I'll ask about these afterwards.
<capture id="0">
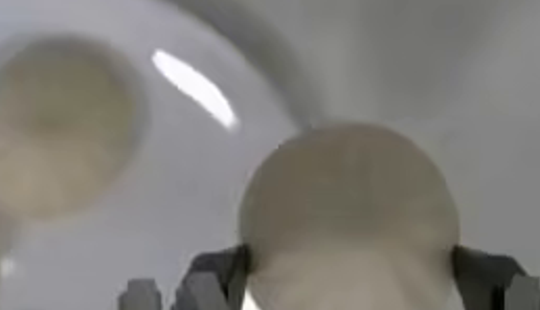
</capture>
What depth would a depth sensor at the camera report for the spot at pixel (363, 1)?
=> About 17.1 inches.
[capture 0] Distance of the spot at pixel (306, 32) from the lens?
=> About 16.8 inches.
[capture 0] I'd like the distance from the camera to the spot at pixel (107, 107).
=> About 15.9 inches.
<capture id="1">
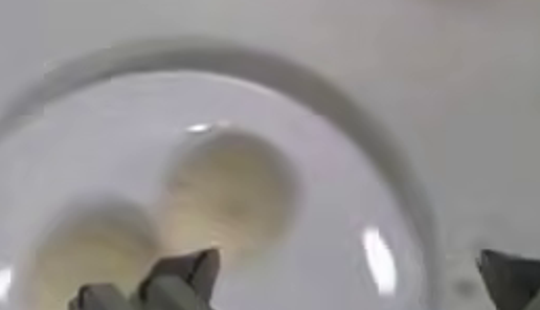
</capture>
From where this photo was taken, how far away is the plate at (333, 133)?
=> About 17.2 inches.
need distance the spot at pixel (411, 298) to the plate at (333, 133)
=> About 4.6 inches.
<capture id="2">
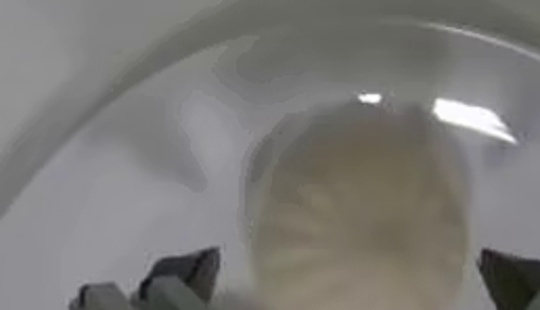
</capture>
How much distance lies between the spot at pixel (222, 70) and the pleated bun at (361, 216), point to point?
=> About 3.1 inches.
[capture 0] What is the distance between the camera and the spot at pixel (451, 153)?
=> About 17.7 inches.
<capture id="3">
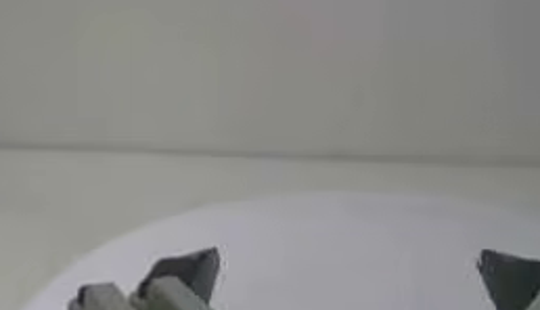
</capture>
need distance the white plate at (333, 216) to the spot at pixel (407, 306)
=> About 3.1 inches.
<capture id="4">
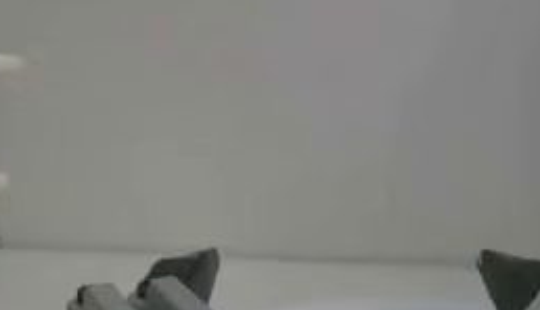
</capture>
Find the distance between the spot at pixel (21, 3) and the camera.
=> About 25.2 inches.
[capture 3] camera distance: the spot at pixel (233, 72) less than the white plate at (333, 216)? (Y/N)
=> N.
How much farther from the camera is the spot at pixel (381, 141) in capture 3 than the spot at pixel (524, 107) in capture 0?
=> 6.9 inches.
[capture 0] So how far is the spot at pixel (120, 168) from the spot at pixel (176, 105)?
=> About 1.9 inches.
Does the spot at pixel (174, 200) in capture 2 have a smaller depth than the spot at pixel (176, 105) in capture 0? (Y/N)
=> Y.
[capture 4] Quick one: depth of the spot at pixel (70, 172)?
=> About 26.0 inches.
